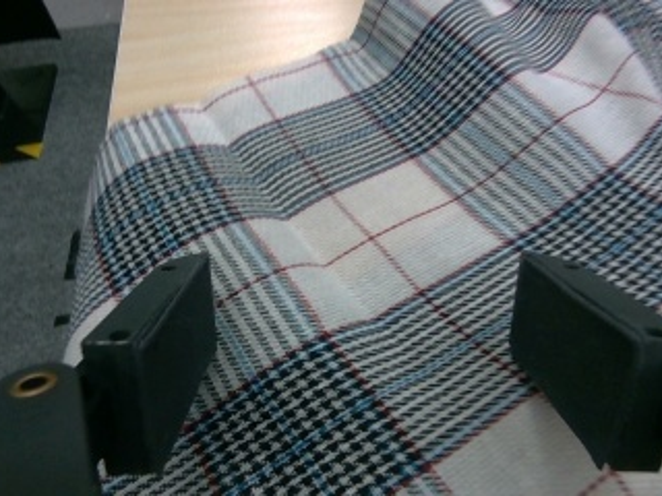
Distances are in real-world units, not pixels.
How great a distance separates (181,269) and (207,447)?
4.0cm

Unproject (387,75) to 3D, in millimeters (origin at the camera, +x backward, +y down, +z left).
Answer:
(-156, -60, -20)

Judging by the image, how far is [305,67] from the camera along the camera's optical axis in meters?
0.161

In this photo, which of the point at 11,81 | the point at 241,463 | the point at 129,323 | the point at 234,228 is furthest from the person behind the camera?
the point at 11,81

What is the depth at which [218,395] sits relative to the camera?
9.9cm

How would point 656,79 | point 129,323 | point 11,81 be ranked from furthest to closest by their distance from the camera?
point 11,81 → point 656,79 → point 129,323

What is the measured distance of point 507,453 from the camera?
3.61 inches

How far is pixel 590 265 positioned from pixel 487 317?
32mm

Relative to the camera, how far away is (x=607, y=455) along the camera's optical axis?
2.63 inches

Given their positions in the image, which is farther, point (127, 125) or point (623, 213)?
point (127, 125)

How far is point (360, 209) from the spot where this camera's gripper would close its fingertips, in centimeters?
2.4

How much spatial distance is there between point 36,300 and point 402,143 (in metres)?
0.938

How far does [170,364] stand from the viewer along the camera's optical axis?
2.80 inches

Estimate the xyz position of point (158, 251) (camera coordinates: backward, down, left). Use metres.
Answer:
(-0.115, 0.001, 0.044)

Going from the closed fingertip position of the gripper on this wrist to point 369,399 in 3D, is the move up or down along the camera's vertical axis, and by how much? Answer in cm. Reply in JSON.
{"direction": "down", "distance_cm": 2.5}

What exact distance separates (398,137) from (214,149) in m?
0.058

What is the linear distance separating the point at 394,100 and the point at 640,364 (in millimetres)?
113

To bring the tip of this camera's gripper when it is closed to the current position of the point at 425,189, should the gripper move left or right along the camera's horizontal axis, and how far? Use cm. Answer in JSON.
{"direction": "right", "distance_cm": 1.9}

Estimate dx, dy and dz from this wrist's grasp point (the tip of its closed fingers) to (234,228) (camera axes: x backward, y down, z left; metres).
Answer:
(-0.003, -0.013, 0.034)

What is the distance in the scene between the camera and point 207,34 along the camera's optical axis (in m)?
0.180

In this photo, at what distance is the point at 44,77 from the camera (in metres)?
1.189

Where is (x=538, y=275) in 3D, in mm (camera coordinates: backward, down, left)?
(-82, 5, -38)

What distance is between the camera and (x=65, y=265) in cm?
89.8

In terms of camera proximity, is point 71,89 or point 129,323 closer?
point 129,323

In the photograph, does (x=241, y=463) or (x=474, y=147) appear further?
(x=474, y=147)

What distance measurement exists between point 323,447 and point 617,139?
0.383ft

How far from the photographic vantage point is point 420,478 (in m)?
0.089
